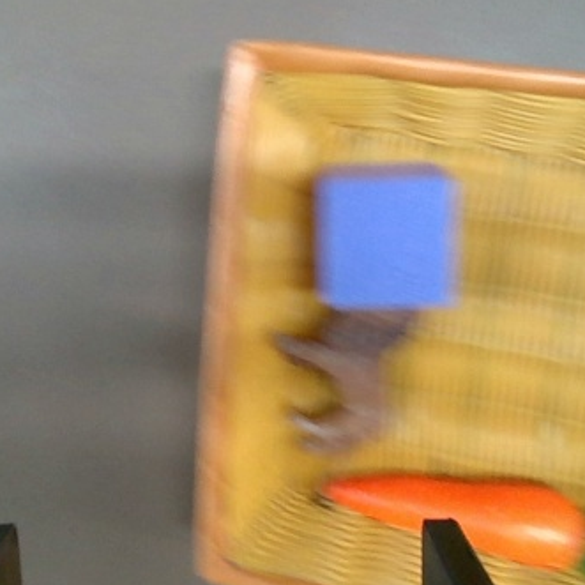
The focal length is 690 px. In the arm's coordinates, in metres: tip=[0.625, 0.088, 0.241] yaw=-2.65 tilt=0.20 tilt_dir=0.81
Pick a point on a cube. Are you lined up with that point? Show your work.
Cube: at (387, 234)
Where the gripper would land: (321, 318)
Error right in the picture ≈ 0.035 m
Error up in the picture ≈ 0.054 m
Picture right, in the arm's axes = (cos(yaw), sin(yaw)) = (cos(-2.65), sin(-2.65)) = (-0.882, -0.472)
Picture up, in the arm's axes = (-sin(yaw), cos(yaw)) = (0.472, -0.882)
Move = error right · picture right + error up · picture up = 0.035 · (-0.882, -0.472) + 0.054 · (0.472, -0.882) = (-0.005, -0.064) m
New position = tip + move = (0.625, 0.088) + (-0.005, -0.064) = (0.620, 0.024) m
Length of the move = √((-0.005)² + (-0.064)²) = 0.064 m
Lined up (within 0.02 m)? 0.064 ≥ 0.02, so no
